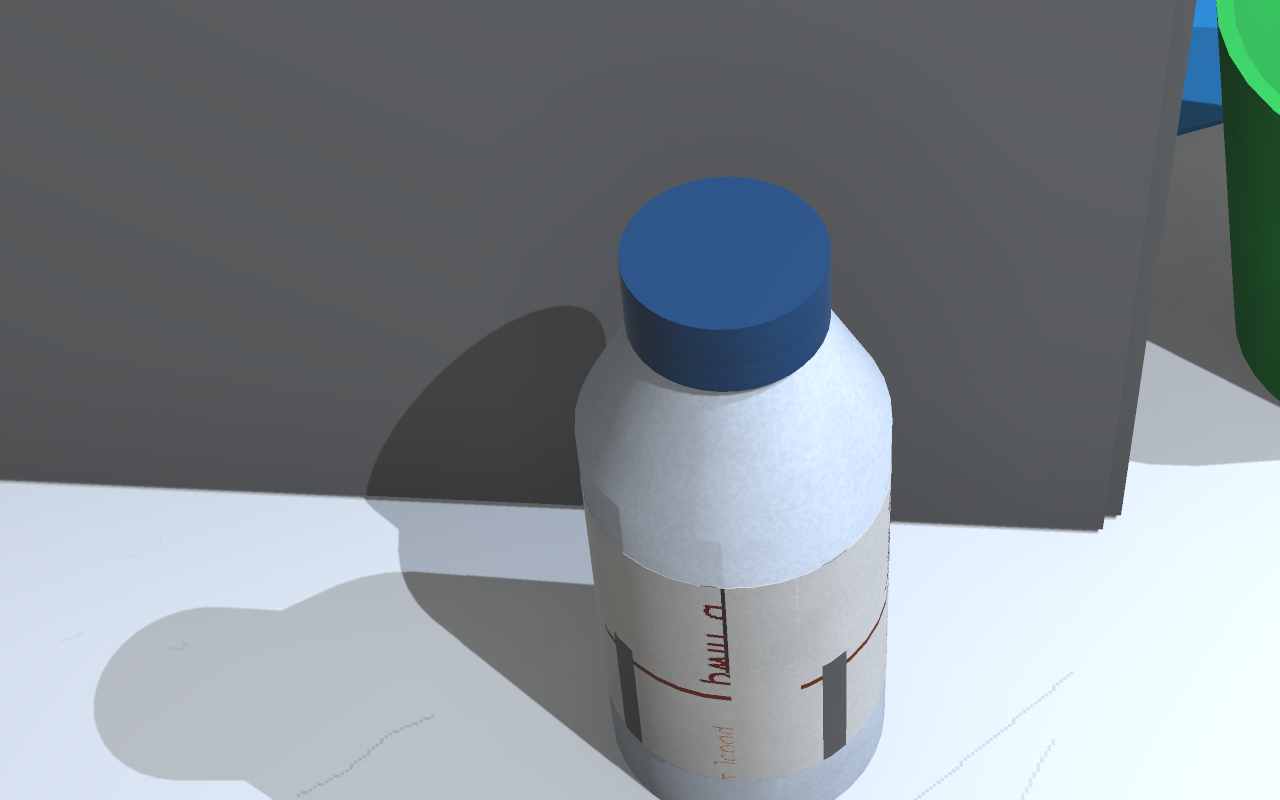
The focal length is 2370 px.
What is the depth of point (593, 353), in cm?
41.8
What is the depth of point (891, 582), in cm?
43.8
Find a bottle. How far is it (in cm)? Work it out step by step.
Position in the image: (737, 503)
Endpoints: (582, 488), (890, 488)
Size in the image = 890 - 582 = 308 px
Real size ≈ 4.7 cm
Distance = focal length × real size / size in the image = 2370 × 4.7 / 308 = 36.2 cm
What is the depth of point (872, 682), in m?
0.395
